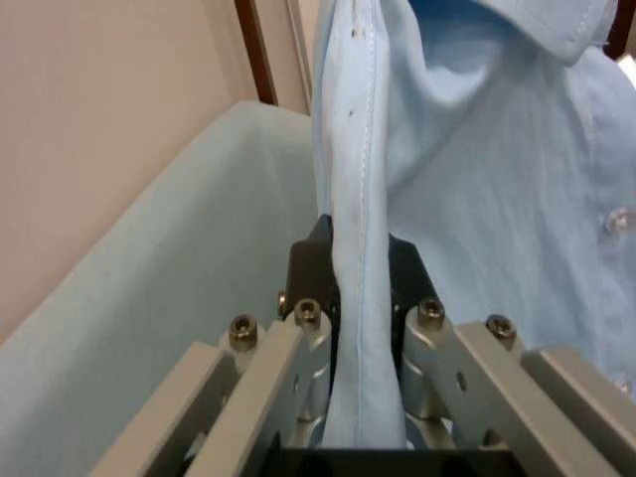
Operator: What's the distance to pixel 90,87 from the camera position? Reply in plain English.
Robot: The depth is 48.9 cm.
Operator: which is deeper pixel 30,389 or pixel 348,191
Reply in plain English.
Robot: My answer is pixel 30,389.
Operator: If I'm looking through this camera, how far away is pixel 308,269? Reply in plain English.
Robot: I'd estimate 11.0 cm.
Operator: Which is the closer of the two, pixel 102,218 or pixel 404,373? Reply in plain English.
Robot: Pixel 404,373 is closest.
Operator: Estimate the distance that separates pixel 30,389 and pixel 404,373. Reply in plain English.
Robot: Roughly 48.6 cm.
Operator: For this image, determine the depth of pixel 197,200. Reply in plain English.
Robot: It's roughly 61.7 cm from the lens.
